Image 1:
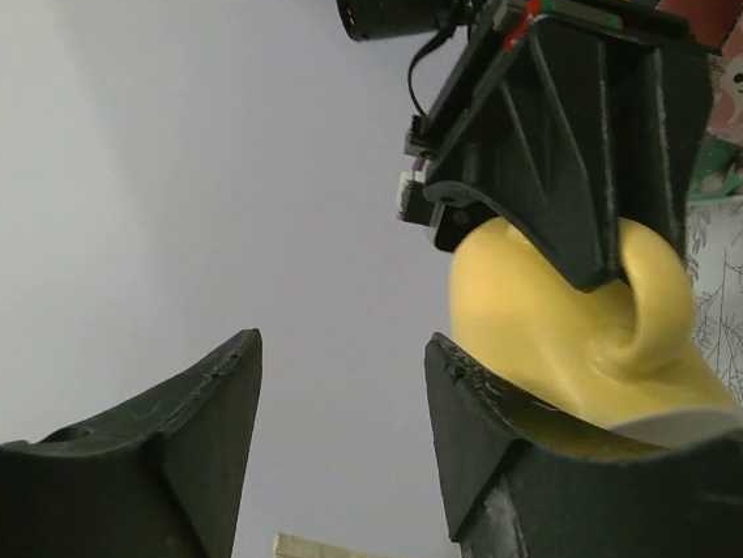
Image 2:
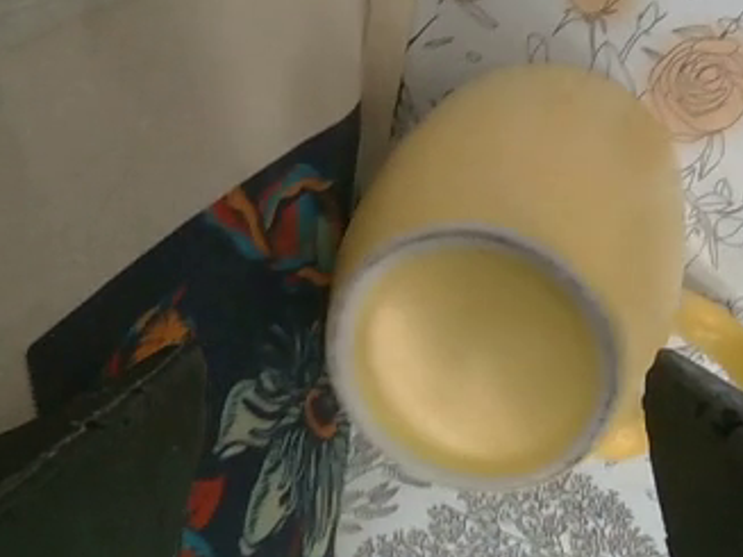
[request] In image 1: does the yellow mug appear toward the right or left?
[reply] Right
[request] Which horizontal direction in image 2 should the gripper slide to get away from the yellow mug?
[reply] Left
